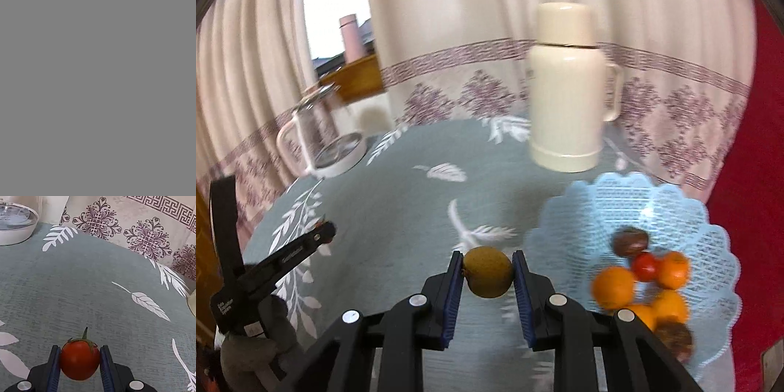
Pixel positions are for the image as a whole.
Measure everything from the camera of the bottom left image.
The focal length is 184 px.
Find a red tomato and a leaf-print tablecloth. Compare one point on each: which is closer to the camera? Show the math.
Red tomato: pixel (79, 360), depth ≈ 11.0 cm
Leaf-print tablecloth: pixel (20, 295), depth ≈ 21.3 cm
Compare the depths: 11.0 < 21.3
Closer to the camera: red tomato
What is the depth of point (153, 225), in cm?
44.3
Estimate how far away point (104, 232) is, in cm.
48.4
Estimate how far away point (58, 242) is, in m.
0.345
